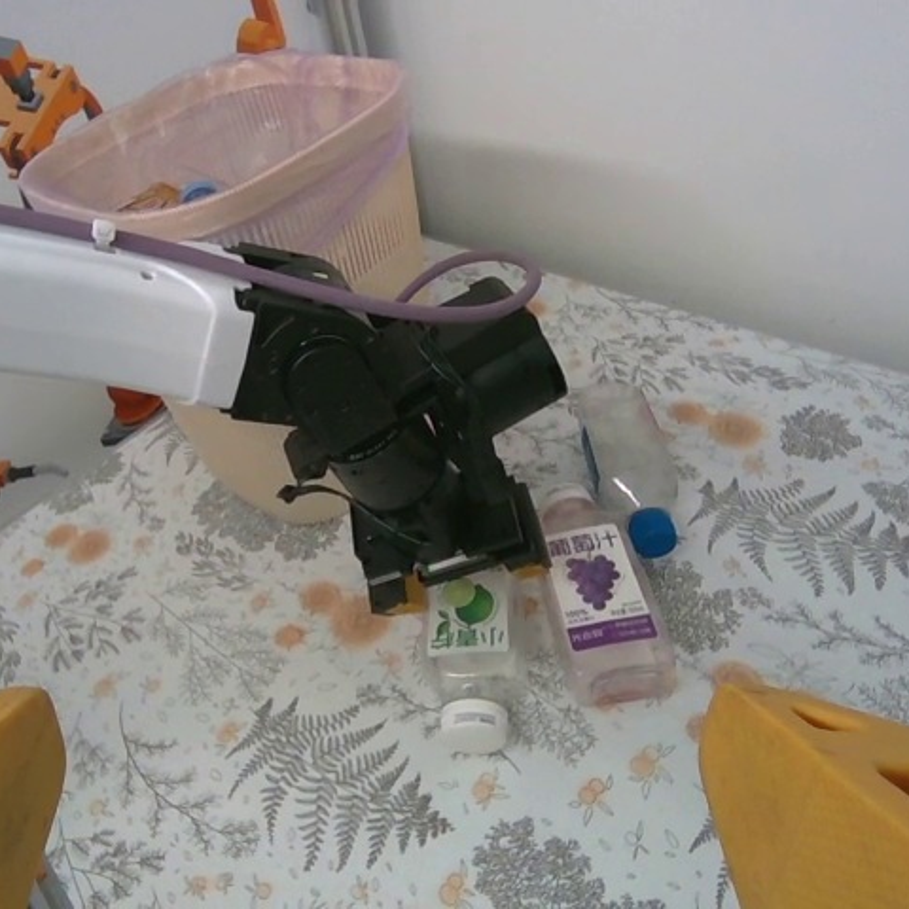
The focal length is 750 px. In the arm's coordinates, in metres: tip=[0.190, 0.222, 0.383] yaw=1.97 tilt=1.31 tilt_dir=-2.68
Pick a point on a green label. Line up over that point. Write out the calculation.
Green label: pixel (470, 635)
Where the gripper would land: below the image
Gap right in the image ≈ -0.011 m
Gap up in the image ≈ 0.231 m
Image right, in the arm's axes = (cos(yaw), sin(yaw)) = (cos(1.97), sin(1.97)) = (-0.389, 0.921)
Image up, in the arm's axes = (-sin(yaw), cos(yaw)) = (-0.921, -0.389)
Move = gap right × image right + gap up × image up = -0.011 × (-0.389, 0.921) + 0.231 × (-0.921, -0.389) = (-0.208, -0.100) m
New position = tip + move = (0.190, 0.222) + (-0.208, -0.100) = (-0.018, 0.122) m
Length of the move = √((-0.208)² + (-0.100)²) = 0.231 m
Lined up before the move (within 0.02 m)? 0.231 ≥ 0.02, so no
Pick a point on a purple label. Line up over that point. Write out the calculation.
Purple label: pixel (603, 606)
Where the gripper would land: below the image
Gap right in the image ≈ 0.074 m
Gap up in the image ≈ 0.241 m
Image right, in the arm's axes = (cos(yaw), sin(yaw)) = (cos(1.97), sin(1.97)) = (-0.389, 0.921)
Image up, in the arm's axes = (-sin(yaw), cos(yaw)) = (-0.921, -0.389)
Move = gap right × image right + gap up × image up = 0.074 × (-0.389, 0.921) + 0.241 × (-0.921, -0.389) = (-0.251, -0.026) m
New position = tip + move = (0.190, 0.222) + (-0.251, -0.026) = (-0.061, 0.196) m
Length of the move = √((-0.251)² + (-0.026)²) = 0.252 m
Lined up before the move (within 0.02 m)? 0.252 ≥ 0.02, so no
